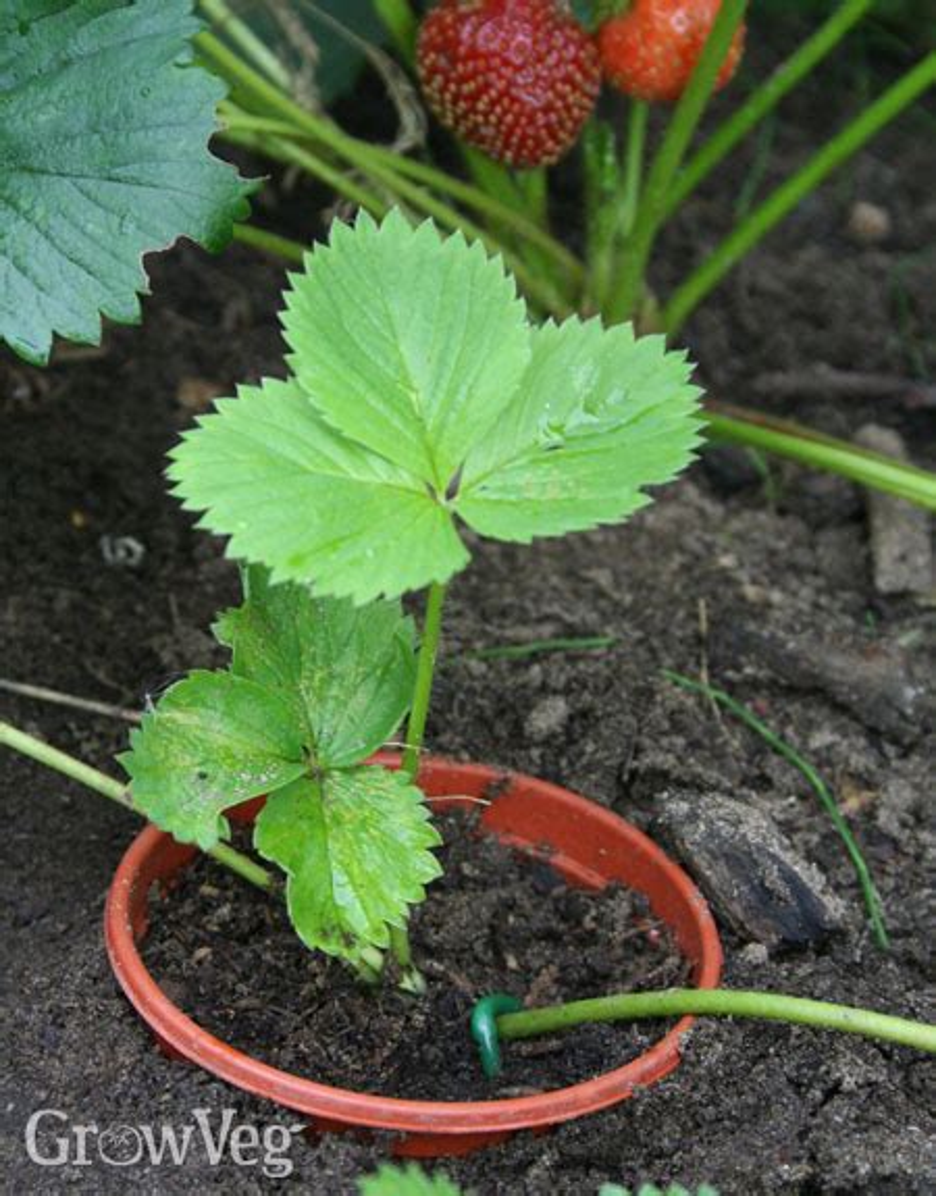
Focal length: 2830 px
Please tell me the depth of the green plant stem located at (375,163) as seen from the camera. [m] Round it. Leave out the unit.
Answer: 0.61
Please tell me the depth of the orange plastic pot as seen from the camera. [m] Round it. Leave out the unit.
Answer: 0.54
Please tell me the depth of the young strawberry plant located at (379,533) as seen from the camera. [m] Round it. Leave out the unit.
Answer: 0.44
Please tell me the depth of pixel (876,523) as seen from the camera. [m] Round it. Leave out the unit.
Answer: 0.65
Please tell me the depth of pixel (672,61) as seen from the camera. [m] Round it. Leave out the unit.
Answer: 0.60
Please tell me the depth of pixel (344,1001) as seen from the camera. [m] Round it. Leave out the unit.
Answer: 0.50
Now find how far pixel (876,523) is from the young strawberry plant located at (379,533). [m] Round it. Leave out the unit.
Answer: 0.24
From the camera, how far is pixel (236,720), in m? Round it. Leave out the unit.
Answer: 0.48
